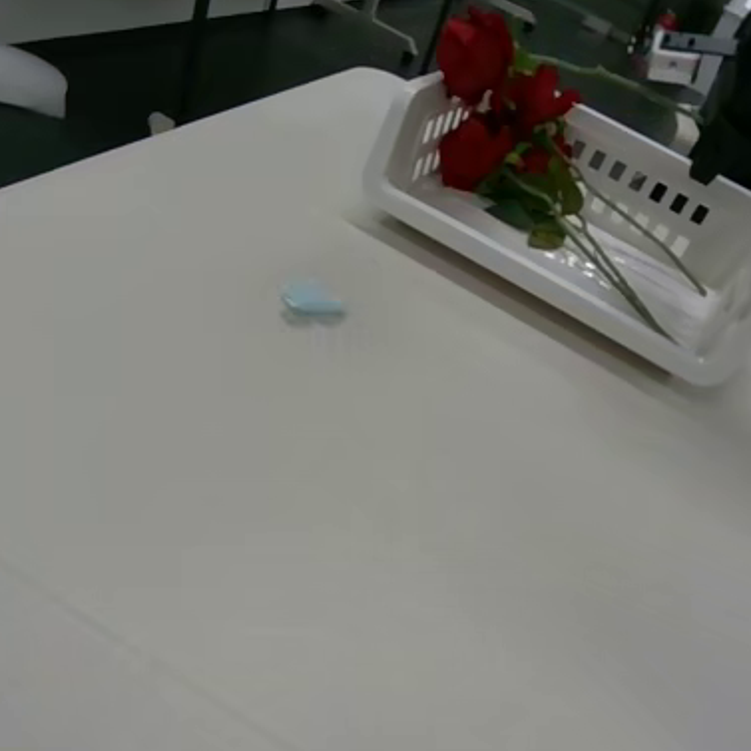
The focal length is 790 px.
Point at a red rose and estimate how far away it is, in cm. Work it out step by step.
Pixel: (538, 98)
Edges: (533, 74), (553, 120)
Size in pixels = sqrt((553 - 533)**2 + (120 - 74)**2) = 50 px
Real size ~ 4.9 cm
Depth = focal length * real size / size in pixels = 790 * 4.9 / 50 = 77.4 cm
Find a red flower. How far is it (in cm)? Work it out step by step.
Pixel: (473, 58)
Edges: (457, 18), (493, 91)
Size in pixels = sqrt((493 - 457)**2 + (91 - 18)**2) = 81 px
Real size ~ 7.8 cm
Depth = focal length * real size / size in pixels = 790 * 7.8 / 81 = 76.1 cm
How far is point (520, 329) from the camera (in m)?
0.66
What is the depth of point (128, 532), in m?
0.38
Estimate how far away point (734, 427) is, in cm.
65.3
